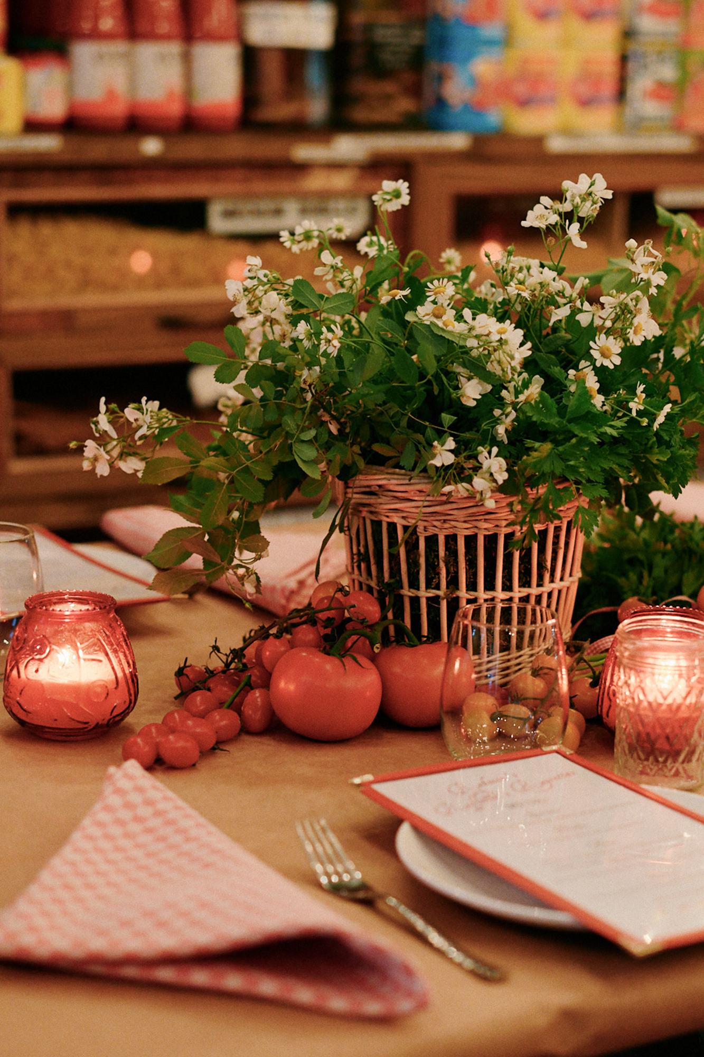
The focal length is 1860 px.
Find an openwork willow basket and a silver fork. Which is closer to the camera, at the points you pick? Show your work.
Openwork willow basket: at (452, 550), depth ~ 131.1 cm
Silver fork: at (362, 892), depth ~ 106.2 cm
Comparison: 106.2 < 131.1
Closer: silver fork
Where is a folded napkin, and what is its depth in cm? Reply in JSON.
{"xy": [272, 569], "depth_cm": 157.9}
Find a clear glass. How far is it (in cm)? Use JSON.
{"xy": [504, 679], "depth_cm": 119.9}
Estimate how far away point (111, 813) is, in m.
1.111
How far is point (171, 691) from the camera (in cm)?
138.3
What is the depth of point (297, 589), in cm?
153.7
